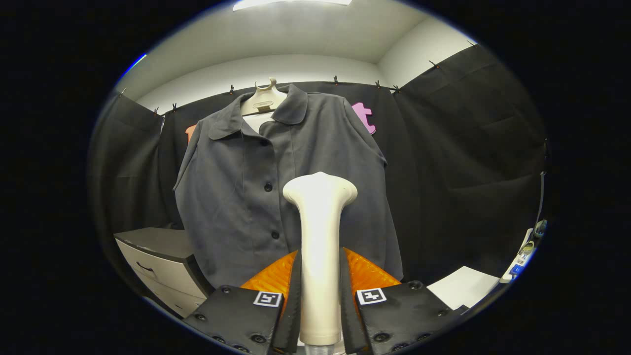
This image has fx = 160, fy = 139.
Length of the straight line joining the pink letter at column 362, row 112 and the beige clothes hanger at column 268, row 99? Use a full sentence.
The pink letter at column 362, row 112 and the beige clothes hanger at column 268, row 99 sit about 87.2 cm from each other.

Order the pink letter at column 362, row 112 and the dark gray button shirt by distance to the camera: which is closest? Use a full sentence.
Comparing the pink letter at column 362, row 112 and the dark gray button shirt, the smaller distance from the camera belongs to the dark gray button shirt.

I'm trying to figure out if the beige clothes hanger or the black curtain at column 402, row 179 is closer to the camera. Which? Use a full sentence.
Checking the beige clothes hanger against the black curtain at column 402, row 179, the one with less depth is the beige clothes hanger.

